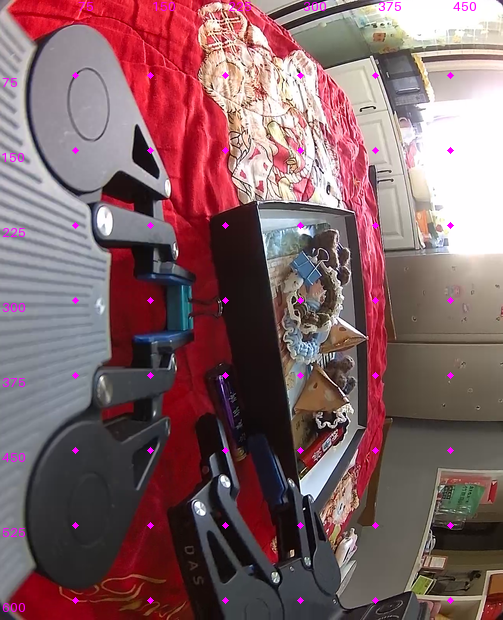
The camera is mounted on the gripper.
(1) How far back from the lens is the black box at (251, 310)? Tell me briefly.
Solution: Somewhere near 0.2 metres.
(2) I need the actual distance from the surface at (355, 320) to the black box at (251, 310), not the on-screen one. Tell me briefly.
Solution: Estimated: 0.2 metres.
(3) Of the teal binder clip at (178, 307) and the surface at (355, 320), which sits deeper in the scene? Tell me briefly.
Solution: It's the surface at (355, 320).
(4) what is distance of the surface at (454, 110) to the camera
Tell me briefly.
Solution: The camera is 1.4 metres from the surface at (454, 110).
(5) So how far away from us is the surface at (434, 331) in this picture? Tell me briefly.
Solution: 1.2 metres or so.
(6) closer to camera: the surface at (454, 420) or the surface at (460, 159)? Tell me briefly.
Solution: The surface at (454, 420) is nearer the lens.
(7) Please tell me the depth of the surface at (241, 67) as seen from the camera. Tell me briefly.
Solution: It's 0.2 metres away.
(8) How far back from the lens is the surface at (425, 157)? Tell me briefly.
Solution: Roughly 1.6 metres from the viewpoint.
